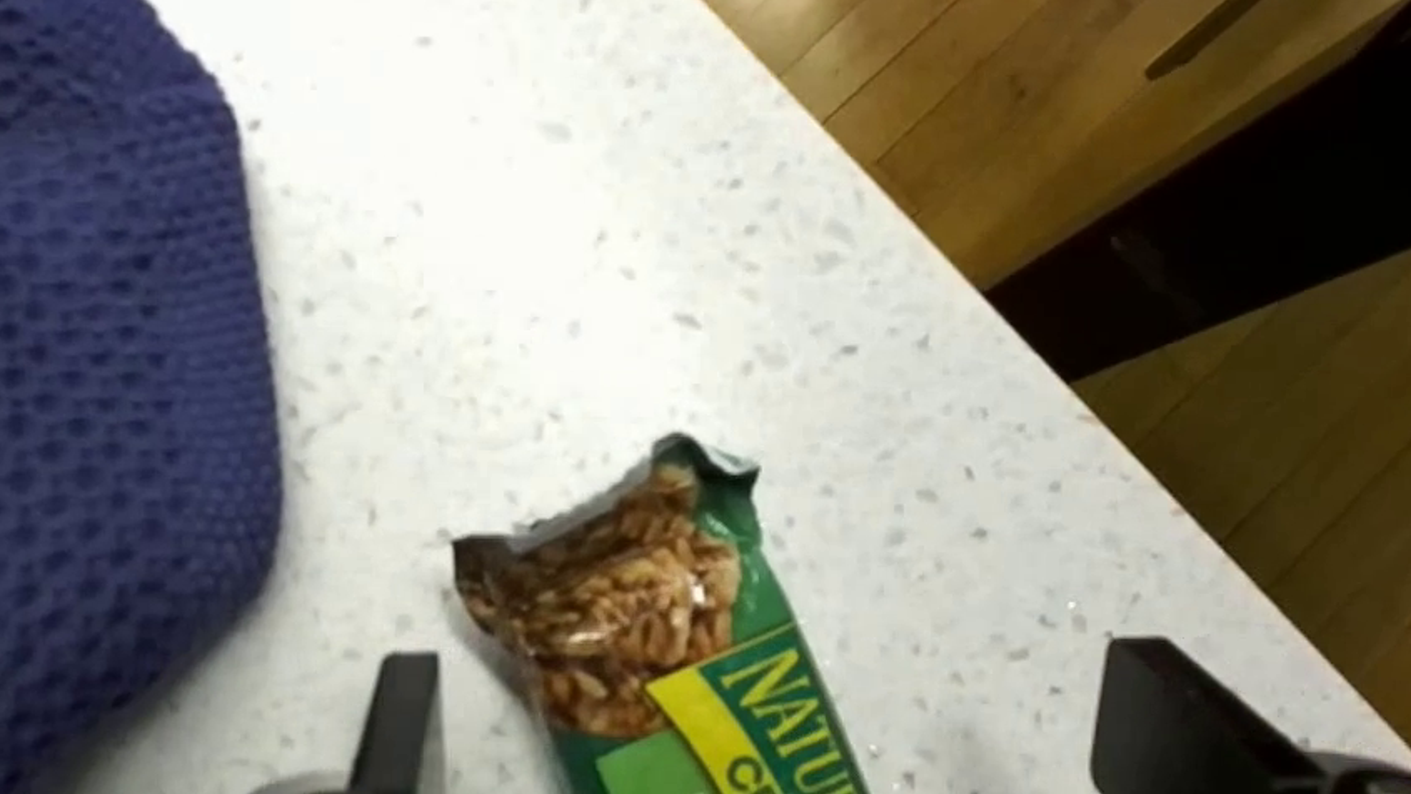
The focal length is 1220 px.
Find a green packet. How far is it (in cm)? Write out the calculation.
Location: (631, 601)
Endpoints: (566, 777), (823, 684)
Apparent size = √((823 - 566)² + (777 - 684)²) = 273 px
Physical size ≈ 4.0 cm
Distance = focal length · physical size / apparent size = 1220 · 4.0 / 273 = 17.9 cm
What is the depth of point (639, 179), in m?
0.206
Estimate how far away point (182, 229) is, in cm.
18.7
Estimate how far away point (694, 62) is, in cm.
20.8
